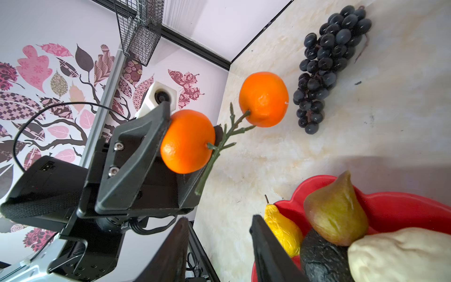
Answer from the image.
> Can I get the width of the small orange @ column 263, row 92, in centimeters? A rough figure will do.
4 centimeters
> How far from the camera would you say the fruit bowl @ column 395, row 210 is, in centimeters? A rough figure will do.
14 centimeters
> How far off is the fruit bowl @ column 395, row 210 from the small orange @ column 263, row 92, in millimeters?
149 millimeters
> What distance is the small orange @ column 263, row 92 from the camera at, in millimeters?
121 millimeters
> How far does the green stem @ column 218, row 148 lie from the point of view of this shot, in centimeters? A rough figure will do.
11 centimeters
